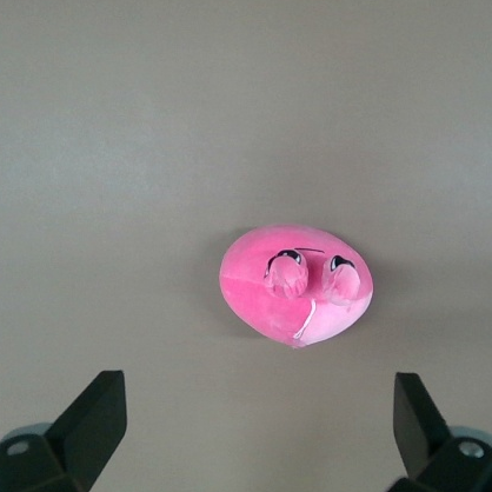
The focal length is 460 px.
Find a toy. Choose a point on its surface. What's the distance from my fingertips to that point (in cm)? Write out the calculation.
Where the fingertips would meet: at (259, 400), depth ≈ 16.4 cm
Toy: at (293, 280), depth ≈ 46.2 cm
Ahead = object depth - fingertip depth = 46.2 - 16.4 = 29.8 cm
Right of the fingertips ≈ 1.6 cm
Down from the fingertips ≈ -0.9 cm
Distance = √(ahead² + right² + down²) = √(29.8² + 1.6² + (-0.9)²) = 29.9 cm
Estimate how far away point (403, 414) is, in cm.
14.0
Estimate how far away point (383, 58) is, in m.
0.644
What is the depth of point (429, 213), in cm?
65.6
